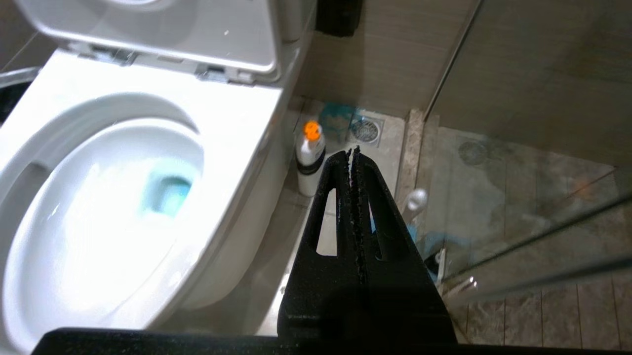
Input: Depth check: is the bottle near (310,158) in front of the toilet bowl near (113,207) from the camera's point of view? Return JSON.
Output: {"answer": false}
Input: Could you estimate how far pixel (89,85) is from the camera, in meters? Return JSON.
Output: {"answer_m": 0.507}
Input: distance camera pixel (58,82)
Measure in meters. Return JSON.
Output: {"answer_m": 0.511}
